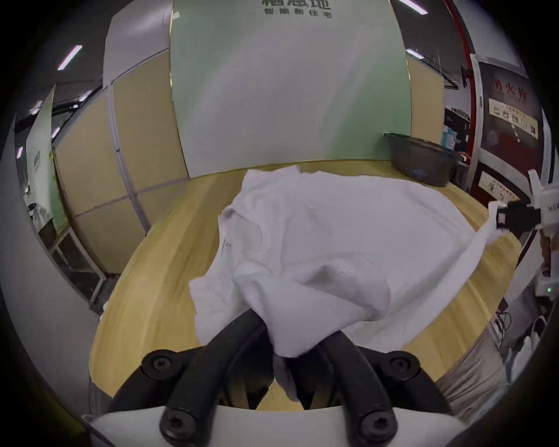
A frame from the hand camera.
What's the range from the camera to the surface at (276, 168)? Report lengths in metres. Reply in plain English.
Answer:
That's 0.647 metres.
Does the gap between the lens and the surface at (266, 260) exceed 0.2 metres? True or false?
Answer:
true
Under 0.26 metres from the camera, the surface at (226, 146)? True or false?
Answer:
false
Pick the nearer of the surface at (219, 323) and the surface at (383, 255). Reply in plain English.
Answer:
The nearer one is the surface at (219, 323).
